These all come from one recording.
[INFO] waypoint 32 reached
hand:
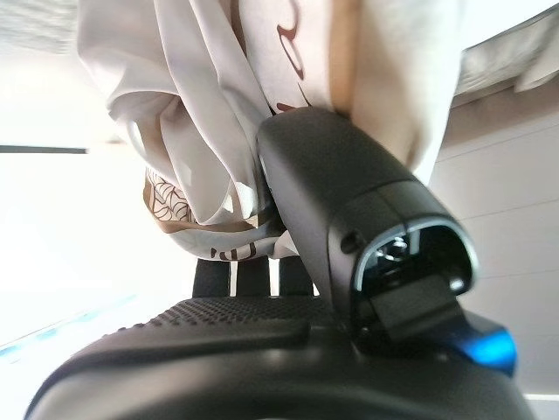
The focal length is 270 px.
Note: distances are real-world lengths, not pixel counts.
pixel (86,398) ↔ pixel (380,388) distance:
48 mm
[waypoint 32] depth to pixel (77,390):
45 mm
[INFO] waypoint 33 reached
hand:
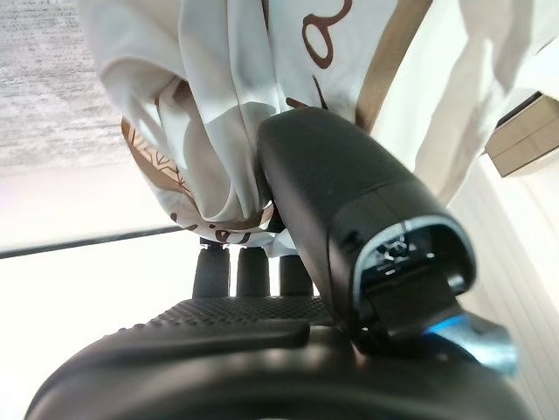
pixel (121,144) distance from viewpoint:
1265 mm
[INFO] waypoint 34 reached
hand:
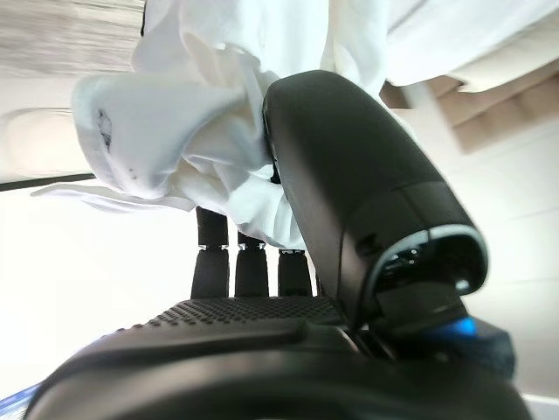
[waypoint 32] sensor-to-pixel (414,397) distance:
39 mm
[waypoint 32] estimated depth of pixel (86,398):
44 mm
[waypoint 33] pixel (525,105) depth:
2125 mm
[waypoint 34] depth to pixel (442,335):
45 mm
